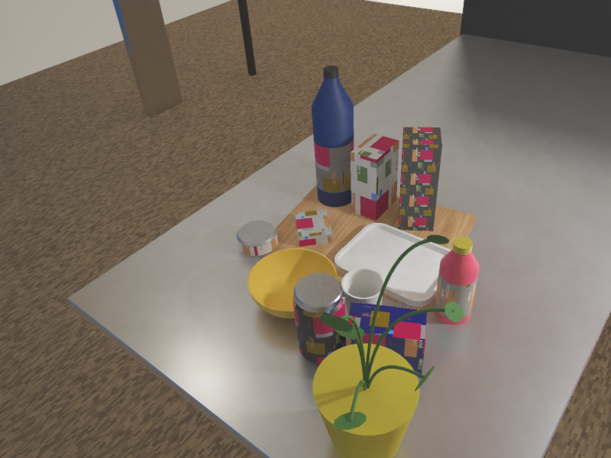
Input: Please compute the straight-line distance between the can @ (257, 238) and the bowl @ (282, 278).
1: 26.7 inches
2: 8.0 inches
3: 4.4 inches
4: 14.6 inches
Output: 3
Input: Please compute the straight-line distance between the spot at pixel (536, 275) and the spot at pixel (464, 49).
1: 32.3 inches
2: 46.8 inches
Output: 2
Input: Please compute the straight-line distance between the spot at pixel (207, 330) and the box @ (419, 178).
1: 11.8 inches
2: 19.7 inches
Output: 2
Input: Please compute the straight-line distance between the spot at pixel (451, 83) and the spot at pixel (349, 250).
1: 34.8 inches
2: 20.1 inches
3: 60.1 inches
4: 11.7 inches
Output: 1
Input: Please compute the straight-line distance between the spot at pixel (321, 277) and the spot at pixel (438, 237).
1: 22.3 inches
2: 13.4 inches
Output: 2
Input: Find the distance between the can @ (257, 238) and the camera.
1: 79.3 inches
2: 150.6 inches
3: 41.7 inches
Output: 3
Input: quick check: the bowl @ (282, 278) or the spot at pixel (451, 83) closer to cam?
1: the spot at pixel (451, 83)
2: the bowl @ (282, 278)
Output: 2
